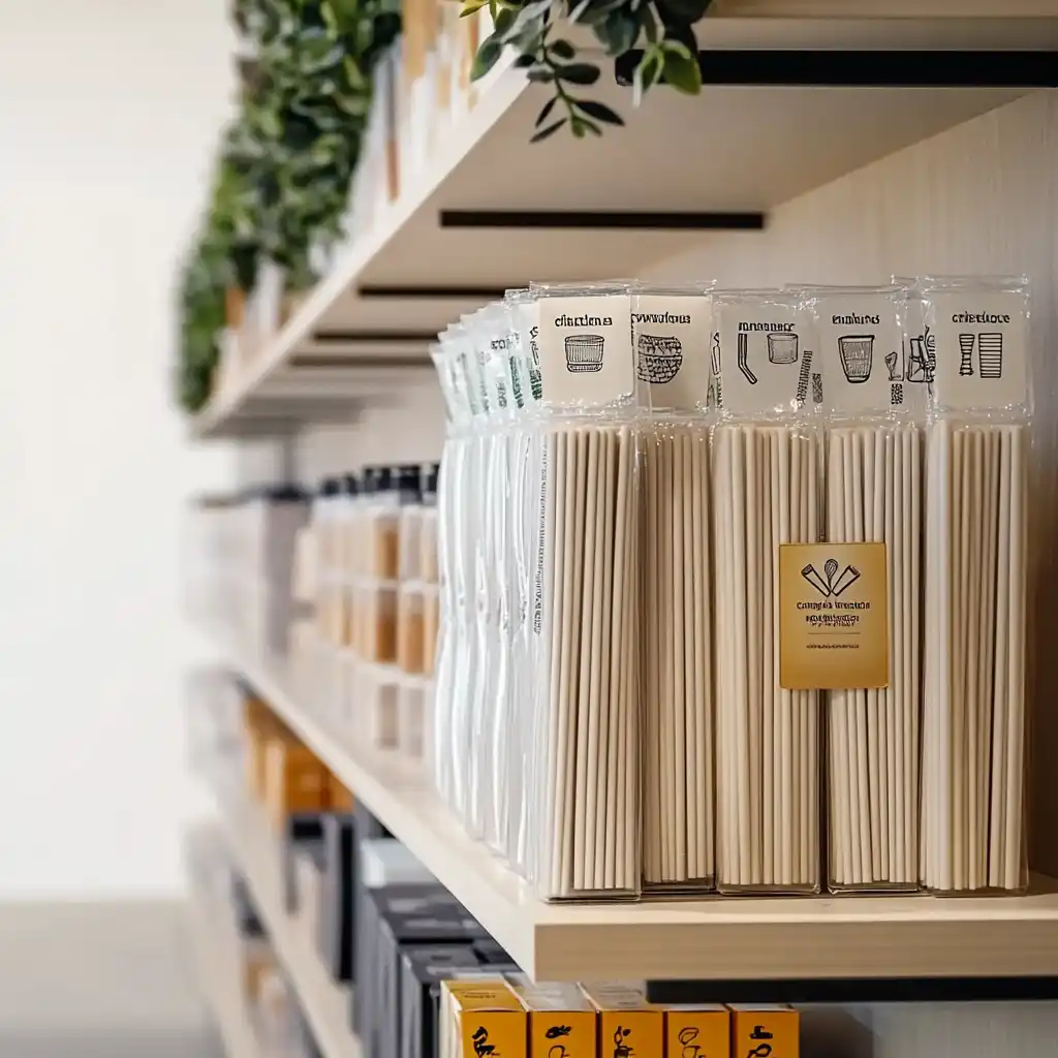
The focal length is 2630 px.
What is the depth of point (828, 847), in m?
1.148
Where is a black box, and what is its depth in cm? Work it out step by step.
Position in the image: (338, 897)
Edge pixels: (336, 979), (338, 814)
Size in pixels = √((338 − 336)² + (979 − 814)²) = 165 px
Actual size ≈ 13.8 cm
Depth = focal length × actual size / size in pixels = 2630 × 13.8 / 165 = 220.0 cm
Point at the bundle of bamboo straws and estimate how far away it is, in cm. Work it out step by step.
Position in the image: (590, 664)
Edge pixels: (587, 893), (590, 424)
Size in pixels = √((590 − 587)² + (893 − 424)²) = 469 px
Actual size ≈ 20.0 cm
Depth = focal length × actual size / size in pixels = 2630 × 20.0 / 469 = 112.2 cm
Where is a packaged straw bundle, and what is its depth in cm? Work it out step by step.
Position in the image: (976, 587)
Edge pixels: (972, 888), (976, 278)
Size in pixels = √((976 − 972)² + (888 − 278)²) = 610 px
Actual size ≈ 26.3 cm
Depth = focal length × actual size / size in pixels = 2630 × 26.3 / 610 = 113.4 cm
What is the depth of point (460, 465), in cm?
132.0
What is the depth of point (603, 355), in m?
1.125
